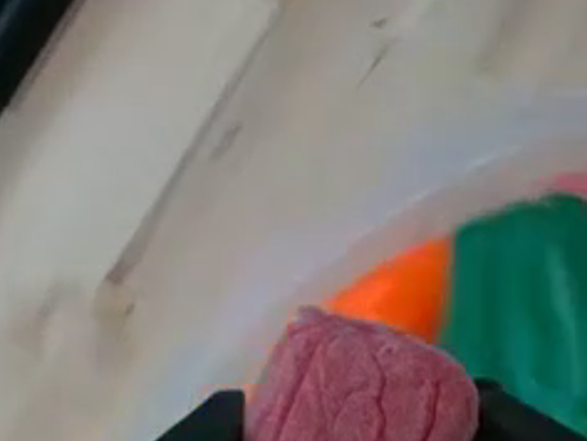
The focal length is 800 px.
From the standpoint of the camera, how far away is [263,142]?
26.8cm

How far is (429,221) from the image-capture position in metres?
0.220

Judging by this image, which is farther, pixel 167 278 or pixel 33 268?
pixel 33 268

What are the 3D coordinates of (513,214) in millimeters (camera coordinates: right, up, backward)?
(44, 1, -161)

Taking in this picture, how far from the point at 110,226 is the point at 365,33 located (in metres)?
0.111

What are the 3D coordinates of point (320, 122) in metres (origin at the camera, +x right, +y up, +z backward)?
(0.009, 0.031, -0.261)

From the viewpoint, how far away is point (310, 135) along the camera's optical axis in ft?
0.856

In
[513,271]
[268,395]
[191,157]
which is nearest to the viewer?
[268,395]

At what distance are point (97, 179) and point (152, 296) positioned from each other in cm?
5.5

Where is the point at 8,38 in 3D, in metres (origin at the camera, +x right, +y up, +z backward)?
(-0.113, 0.072, -0.321)

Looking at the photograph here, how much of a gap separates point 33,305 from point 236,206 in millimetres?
89

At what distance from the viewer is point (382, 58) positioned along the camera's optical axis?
0.258 m

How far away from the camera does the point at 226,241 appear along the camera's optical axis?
26.2 centimetres

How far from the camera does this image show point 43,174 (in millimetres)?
310

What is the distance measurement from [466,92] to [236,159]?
0.078 metres

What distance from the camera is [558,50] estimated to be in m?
0.232

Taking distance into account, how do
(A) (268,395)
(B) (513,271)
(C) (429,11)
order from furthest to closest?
(C) (429,11), (B) (513,271), (A) (268,395)

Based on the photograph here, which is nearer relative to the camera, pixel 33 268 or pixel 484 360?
pixel 484 360

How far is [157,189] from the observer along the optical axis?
282 mm

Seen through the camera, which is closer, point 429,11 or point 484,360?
point 484,360

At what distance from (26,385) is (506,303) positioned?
19.1 centimetres

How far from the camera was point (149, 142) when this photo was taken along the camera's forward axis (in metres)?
0.291

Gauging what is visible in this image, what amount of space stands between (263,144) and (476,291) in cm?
12.3
